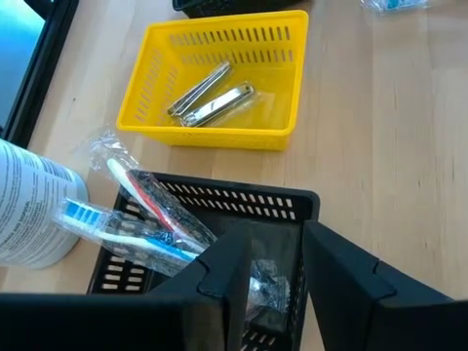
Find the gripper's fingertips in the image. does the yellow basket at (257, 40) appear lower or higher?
In the image, the yellow basket at (257, 40) appears higher than the gripper's fingertips.
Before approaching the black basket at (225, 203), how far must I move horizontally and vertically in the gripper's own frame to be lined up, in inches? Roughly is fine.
The gripper should go 1 in left and 2 in down.
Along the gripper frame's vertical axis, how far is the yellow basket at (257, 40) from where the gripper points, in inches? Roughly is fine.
Shift 3 in up.
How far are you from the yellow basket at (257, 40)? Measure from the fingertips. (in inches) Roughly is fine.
The yellow basket at (257, 40) is 9 in away.
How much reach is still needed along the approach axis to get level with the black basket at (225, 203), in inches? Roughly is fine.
That'd be 5 in.
